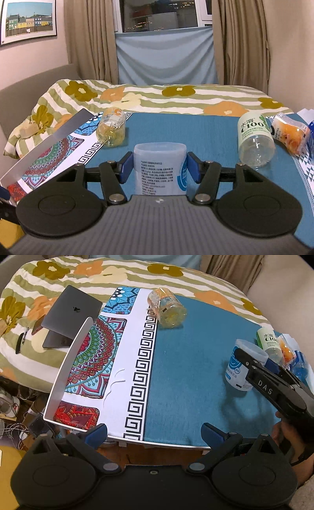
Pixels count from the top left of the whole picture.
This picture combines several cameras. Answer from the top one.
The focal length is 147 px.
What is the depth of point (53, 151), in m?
0.272
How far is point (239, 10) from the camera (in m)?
0.905
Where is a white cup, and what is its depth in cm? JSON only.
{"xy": [160, 166], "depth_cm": 11.5}
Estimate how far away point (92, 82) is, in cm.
140.3
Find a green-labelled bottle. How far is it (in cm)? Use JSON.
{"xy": [255, 137], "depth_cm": 17.3}
